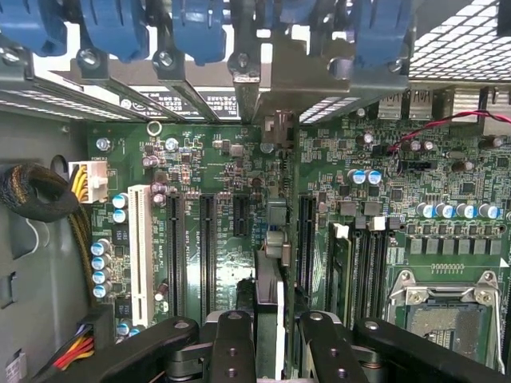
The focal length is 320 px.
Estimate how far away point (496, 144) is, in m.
0.186
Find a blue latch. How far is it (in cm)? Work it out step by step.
Location: (200, 24)
Edge pixels: (173, 32), (223, 32)
Apparent span = 223 - 173 = 50 px
Physical span ≈ 1.1 cm
Distance = focal length × physical span / apparent span = 320 × 1.1 / 50 = 7.0 cm
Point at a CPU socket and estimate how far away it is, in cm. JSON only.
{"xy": [447, 310], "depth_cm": 20.7}
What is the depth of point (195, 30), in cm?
7.1
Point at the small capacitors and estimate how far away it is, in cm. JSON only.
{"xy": [369, 175], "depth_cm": 19.0}
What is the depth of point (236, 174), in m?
0.196
